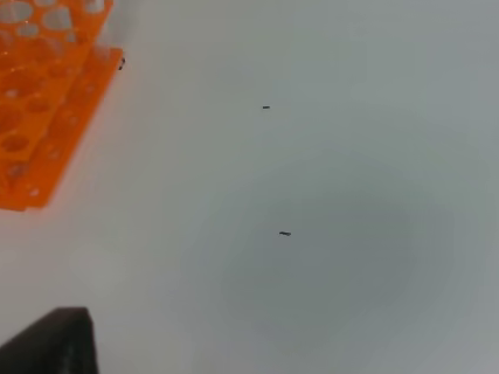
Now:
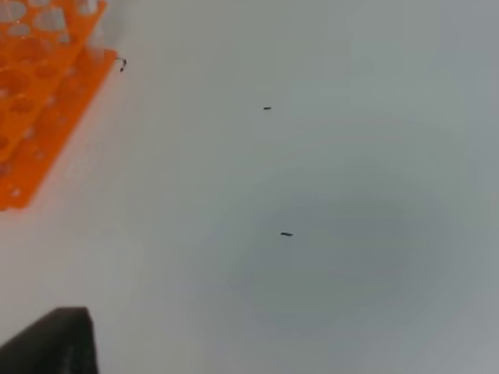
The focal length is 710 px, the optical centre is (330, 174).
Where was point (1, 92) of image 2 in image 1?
[11, 93]
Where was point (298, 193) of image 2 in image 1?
[304, 191]
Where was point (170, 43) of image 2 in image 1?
[175, 43]
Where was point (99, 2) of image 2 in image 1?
[106, 1]
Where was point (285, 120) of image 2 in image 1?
[291, 120]
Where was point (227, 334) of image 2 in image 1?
[236, 331]
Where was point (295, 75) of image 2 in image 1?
[299, 74]
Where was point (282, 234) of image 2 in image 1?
[289, 232]
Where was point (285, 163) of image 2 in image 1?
[291, 161]
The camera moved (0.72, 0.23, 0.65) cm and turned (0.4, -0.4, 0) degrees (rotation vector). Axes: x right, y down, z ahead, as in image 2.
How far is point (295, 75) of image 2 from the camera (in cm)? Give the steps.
Match in image 1: (299, 74)
Lens distortion: small
Corrected for the turn = (299, 74) rotated by (-0.4, 0.4, 0) degrees = (304, 79)
Parallax in x = 304 − 295 = 9 px, too small to triangulate
Depth ≈ 57.6 cm
